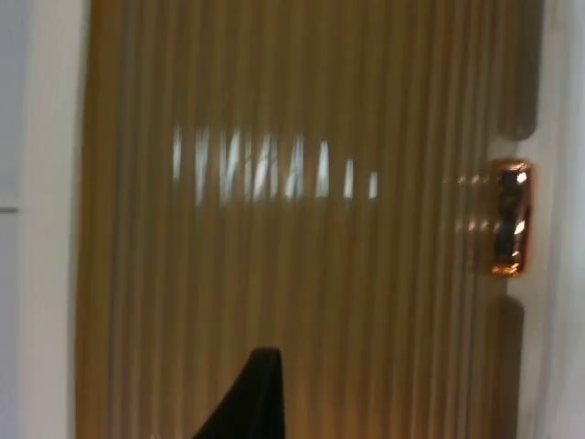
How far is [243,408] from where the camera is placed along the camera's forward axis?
0.118m

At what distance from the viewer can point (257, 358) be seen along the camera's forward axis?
136 mm

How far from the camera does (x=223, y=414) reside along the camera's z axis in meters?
0.118

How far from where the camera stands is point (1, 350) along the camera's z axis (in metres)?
0.478

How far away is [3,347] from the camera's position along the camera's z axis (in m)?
0.477

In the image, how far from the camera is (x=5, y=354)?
47.7cm

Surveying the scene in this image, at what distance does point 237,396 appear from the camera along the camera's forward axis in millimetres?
124

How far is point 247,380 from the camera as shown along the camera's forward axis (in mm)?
131
